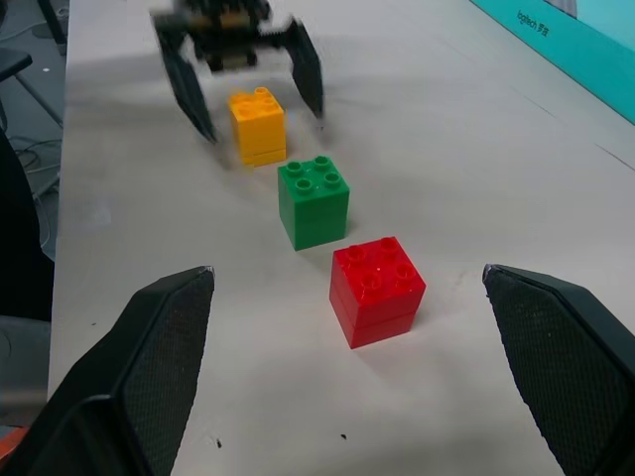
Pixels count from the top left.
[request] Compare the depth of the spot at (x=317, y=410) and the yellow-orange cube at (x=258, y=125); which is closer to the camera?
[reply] the spot at (x=317, y=410)
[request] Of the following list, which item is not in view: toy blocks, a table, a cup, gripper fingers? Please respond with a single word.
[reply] Cup
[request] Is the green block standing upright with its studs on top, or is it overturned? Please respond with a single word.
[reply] Upright
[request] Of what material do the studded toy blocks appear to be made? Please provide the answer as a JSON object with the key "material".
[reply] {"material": "plastic"}
